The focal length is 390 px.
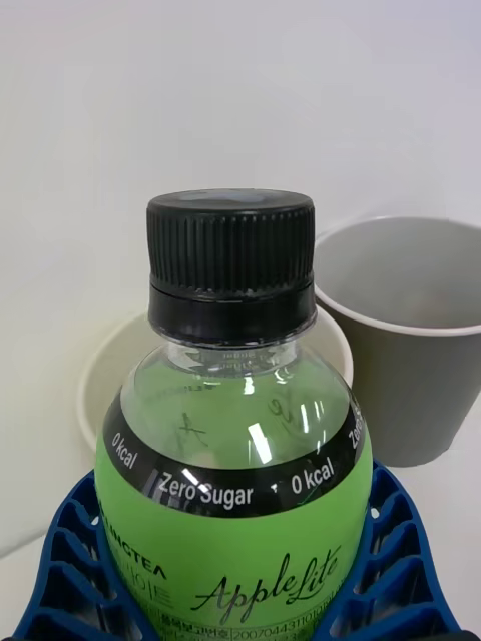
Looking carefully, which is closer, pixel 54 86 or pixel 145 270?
pixel 54 86

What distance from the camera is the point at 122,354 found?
351mm

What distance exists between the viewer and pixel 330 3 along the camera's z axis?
0.340 m

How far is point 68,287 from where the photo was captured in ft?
1.083

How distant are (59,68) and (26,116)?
1.65 inches

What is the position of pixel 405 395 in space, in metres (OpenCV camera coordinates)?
(0.155, 0.068, 0.366)

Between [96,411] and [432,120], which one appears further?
[432,120]

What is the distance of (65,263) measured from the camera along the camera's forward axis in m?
0.322

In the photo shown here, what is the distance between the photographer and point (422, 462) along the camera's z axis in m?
0.452

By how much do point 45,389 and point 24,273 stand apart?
10.6 cm

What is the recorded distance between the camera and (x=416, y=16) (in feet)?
1.219

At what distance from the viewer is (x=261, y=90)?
344mm

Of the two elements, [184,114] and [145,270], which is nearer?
[184,114]

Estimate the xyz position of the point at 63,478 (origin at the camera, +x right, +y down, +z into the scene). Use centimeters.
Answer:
(-18.8, 16.6, 41.7)

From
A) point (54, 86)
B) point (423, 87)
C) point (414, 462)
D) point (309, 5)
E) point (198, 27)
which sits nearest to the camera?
point (54, 86)

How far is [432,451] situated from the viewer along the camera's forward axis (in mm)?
438

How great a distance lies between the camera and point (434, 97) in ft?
1.374

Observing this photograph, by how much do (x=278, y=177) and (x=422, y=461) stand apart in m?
0.354

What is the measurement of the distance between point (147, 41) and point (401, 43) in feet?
0.809

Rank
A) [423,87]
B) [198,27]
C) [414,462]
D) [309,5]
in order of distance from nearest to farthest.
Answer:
[198,27], [309,5], [423,87], [414,462]

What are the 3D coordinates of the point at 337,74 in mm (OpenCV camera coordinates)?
(92, -233, 366)

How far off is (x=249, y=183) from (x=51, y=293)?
0.661 feet
